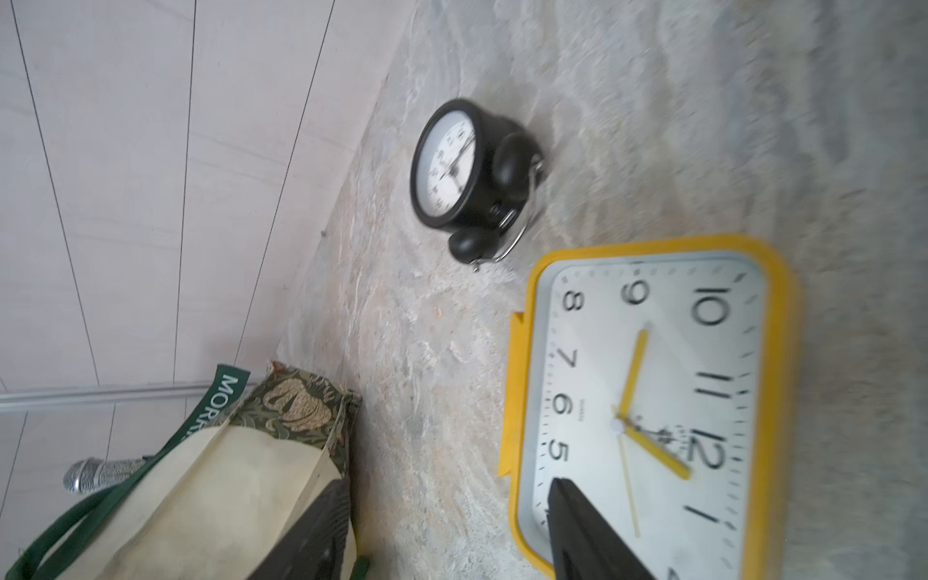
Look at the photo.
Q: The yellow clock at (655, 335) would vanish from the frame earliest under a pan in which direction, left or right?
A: left
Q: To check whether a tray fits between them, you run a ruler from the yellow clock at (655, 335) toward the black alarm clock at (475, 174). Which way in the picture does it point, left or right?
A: left
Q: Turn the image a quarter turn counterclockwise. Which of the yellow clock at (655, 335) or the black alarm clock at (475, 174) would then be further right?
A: the yellow clock
